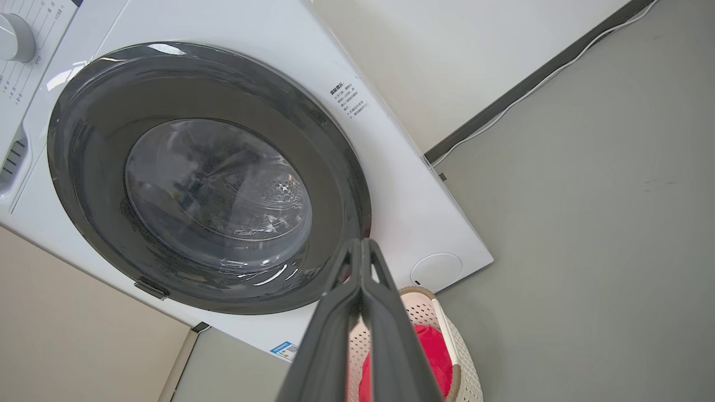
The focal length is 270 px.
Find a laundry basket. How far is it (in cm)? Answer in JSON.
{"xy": [423, 307], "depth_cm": 53.3}
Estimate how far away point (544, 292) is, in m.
0.495
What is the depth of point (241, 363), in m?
0.979
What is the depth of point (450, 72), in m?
0.809
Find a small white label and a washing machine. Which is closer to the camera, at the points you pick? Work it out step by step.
Small white label: at (346, 95), depth ~ 38.8 cm
Washing machine: at (212, 152), depth ~ 43.1 cm
Compare the depths: 38.8 < 43.1
Closer: small white label
